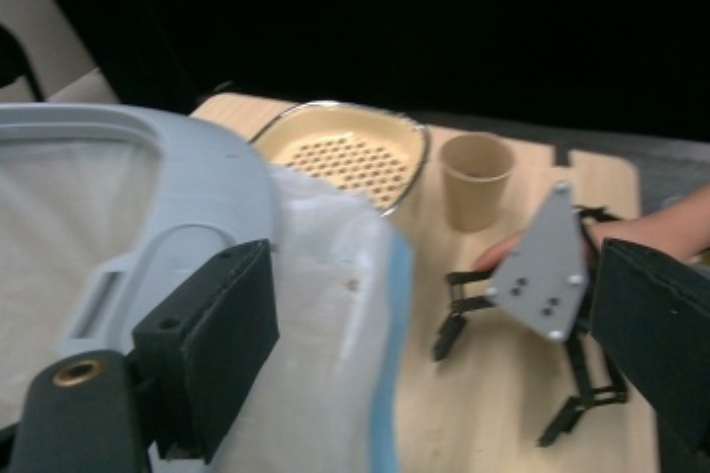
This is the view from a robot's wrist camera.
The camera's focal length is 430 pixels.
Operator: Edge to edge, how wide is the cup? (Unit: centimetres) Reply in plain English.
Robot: Best guess: 6.0cm.
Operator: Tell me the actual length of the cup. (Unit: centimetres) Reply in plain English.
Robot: close to 9.8cm
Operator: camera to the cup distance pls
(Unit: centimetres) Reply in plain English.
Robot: Somewhere near 44.1cm.
